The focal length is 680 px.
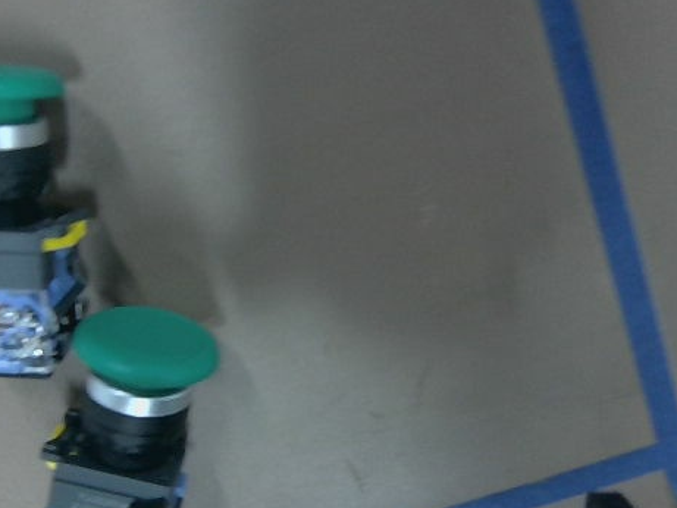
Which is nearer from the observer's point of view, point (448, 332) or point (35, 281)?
point (35, 281)

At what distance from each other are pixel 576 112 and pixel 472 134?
3.0 cm

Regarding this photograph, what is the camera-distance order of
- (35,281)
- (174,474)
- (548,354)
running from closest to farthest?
(35,281) < (174,474) < (548,354)

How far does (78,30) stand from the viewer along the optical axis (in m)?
0.185

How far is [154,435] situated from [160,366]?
22 mm

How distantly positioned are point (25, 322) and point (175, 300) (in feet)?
0.145

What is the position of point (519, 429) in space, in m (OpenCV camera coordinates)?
(0.058, 0.056, 0.219)

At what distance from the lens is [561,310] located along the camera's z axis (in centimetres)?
21.0

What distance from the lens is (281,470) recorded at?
218 millimetres

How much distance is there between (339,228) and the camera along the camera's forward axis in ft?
0.658

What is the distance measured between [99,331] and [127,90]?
0.220 ft

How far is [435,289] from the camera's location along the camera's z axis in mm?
207

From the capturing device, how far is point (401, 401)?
8.44 inches

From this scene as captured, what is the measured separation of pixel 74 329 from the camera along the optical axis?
0.617 feet

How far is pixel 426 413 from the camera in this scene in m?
0.216

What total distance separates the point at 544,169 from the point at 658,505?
0.399 feet

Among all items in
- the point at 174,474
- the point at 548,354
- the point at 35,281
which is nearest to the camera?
the point at 35,281

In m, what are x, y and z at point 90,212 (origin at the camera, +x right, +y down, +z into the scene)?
(-0.072, -0.012, 0.195)

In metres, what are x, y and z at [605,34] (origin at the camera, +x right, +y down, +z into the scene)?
(0.074, -0.061, 0.193)

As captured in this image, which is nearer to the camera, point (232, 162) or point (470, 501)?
point (232, 162)

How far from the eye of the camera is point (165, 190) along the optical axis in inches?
7.70

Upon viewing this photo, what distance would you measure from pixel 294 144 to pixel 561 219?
8.2 cm

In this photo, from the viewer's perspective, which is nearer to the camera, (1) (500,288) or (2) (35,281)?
(2) (35,281)
